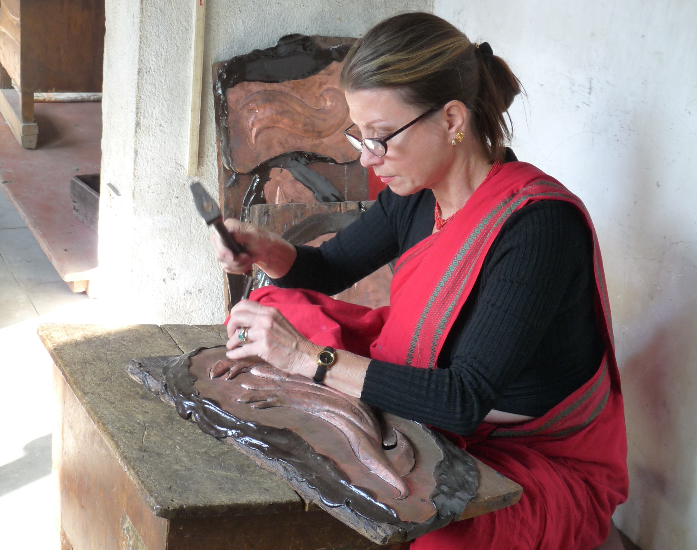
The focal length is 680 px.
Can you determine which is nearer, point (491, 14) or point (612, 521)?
point (612, 521)

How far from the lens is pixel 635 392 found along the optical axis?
212 cm

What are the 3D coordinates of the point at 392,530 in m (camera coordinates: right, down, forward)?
(0.07, 0.38, 1.01)

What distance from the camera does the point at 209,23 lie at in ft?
8.72

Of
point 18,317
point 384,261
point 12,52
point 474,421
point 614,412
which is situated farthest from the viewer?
point 12,52

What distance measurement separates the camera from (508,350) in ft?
4.29

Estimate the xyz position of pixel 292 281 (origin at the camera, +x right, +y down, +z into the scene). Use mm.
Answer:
(-155, 18, 1866)

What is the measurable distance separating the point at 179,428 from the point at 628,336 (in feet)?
4.83

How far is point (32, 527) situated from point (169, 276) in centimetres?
109

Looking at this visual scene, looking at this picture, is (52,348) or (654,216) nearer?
(52,348)

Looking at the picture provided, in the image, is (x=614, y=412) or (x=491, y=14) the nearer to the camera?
(x=614, y=412)

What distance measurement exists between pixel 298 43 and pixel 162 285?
1160 mm

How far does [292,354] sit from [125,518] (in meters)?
0.43

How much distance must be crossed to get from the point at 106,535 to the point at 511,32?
2.27 m

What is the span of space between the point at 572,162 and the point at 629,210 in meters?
0.34

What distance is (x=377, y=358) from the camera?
5.25 ft

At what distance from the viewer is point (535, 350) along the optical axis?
140 centimetres

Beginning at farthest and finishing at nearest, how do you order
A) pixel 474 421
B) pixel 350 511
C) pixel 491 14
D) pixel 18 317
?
pixel 18 317
pixel 491 14
pixel 474 421
pixel 350 511

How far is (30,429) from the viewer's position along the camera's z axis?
2.64 meters

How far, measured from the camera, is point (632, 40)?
6.83 feet

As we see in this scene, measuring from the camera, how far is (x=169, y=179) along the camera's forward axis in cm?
273

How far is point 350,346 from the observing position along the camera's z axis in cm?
165

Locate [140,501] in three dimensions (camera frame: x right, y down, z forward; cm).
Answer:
(-36, 39, 117)
